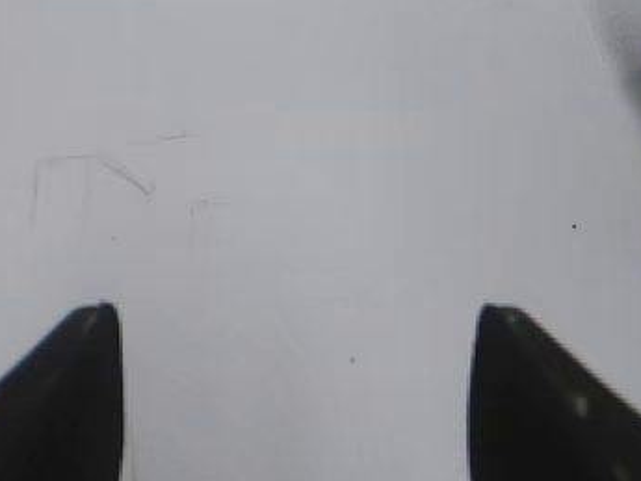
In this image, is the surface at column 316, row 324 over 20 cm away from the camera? Yep.
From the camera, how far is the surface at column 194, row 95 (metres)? About 0.458 m.
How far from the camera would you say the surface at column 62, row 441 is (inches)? It's 3.7 in away.
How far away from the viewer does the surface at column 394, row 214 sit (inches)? Approximately 16.5 in.
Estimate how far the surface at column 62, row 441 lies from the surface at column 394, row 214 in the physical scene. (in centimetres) Best guess: 33.2 cm.
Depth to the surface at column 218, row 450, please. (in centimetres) 36.0 cm or so.
